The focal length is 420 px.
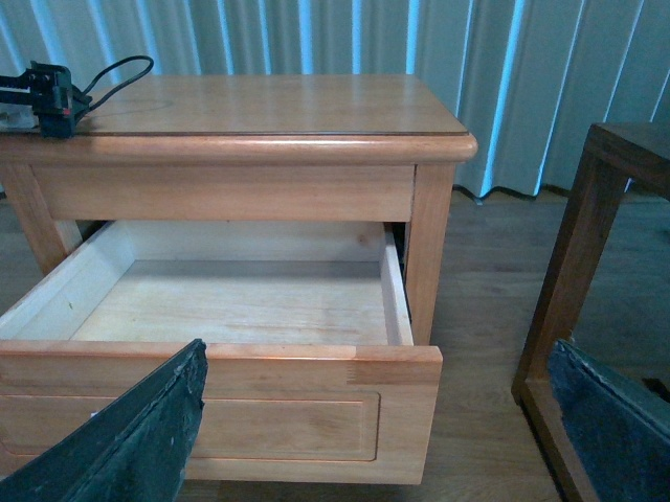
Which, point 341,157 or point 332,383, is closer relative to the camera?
point 332,383

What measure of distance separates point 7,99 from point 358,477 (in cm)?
42.7

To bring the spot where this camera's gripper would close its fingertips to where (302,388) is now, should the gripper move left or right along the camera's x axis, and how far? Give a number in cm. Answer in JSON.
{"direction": "left", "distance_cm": 3.1}

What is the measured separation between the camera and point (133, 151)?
37.8 cm

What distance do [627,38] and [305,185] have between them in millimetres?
1122

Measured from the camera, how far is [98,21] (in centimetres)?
109.4

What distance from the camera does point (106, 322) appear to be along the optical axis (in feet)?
1.507

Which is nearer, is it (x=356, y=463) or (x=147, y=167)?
(x=356, y=463)

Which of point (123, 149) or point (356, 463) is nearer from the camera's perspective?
point (356, 463)

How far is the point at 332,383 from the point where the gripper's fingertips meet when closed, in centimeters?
18.8

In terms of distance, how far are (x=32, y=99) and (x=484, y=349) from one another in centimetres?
78.5

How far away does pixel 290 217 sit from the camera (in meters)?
0.421

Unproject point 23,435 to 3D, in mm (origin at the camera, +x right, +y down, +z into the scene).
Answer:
(-240, 138, 317)

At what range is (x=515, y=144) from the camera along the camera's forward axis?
126.5 centimetres

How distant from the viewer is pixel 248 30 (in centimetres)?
112.6

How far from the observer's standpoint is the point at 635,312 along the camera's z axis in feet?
2.972

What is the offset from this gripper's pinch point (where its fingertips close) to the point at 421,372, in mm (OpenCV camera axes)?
(48, 53, 170)

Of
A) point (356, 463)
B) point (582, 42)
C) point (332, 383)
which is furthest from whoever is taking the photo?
point (582, 42)

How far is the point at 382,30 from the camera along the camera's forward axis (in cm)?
112.0

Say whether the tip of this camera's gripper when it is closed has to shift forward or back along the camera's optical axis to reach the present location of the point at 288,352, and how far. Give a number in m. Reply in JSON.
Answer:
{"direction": "forward", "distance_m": 0.171}

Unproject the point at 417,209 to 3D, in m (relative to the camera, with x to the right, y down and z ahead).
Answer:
(0.080, -0.046, 0.411)

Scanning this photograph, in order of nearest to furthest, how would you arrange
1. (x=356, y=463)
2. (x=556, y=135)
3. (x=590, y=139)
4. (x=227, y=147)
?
(x=356, y=463) → (x=227, y=147) → (x=590, y=139) → (x=556, y=135)

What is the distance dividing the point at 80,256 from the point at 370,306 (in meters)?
0.323

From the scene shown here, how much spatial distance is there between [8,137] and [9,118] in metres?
0.019

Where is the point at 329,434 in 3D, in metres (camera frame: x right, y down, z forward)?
(-0.005, 0.132, 0.306)

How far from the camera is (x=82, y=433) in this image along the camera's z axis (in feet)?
0.218

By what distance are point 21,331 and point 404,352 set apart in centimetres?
33.5
